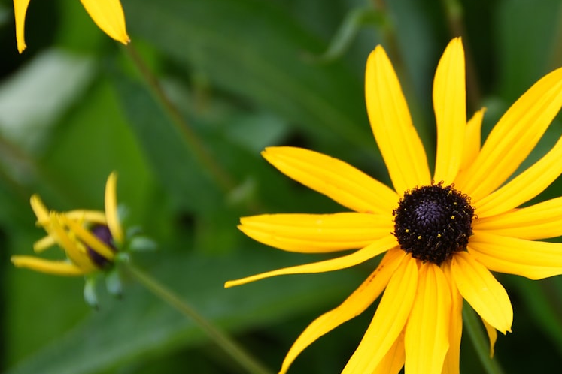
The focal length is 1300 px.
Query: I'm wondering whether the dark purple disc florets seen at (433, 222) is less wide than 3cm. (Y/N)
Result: Y
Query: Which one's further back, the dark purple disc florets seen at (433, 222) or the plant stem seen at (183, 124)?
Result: the plant stem
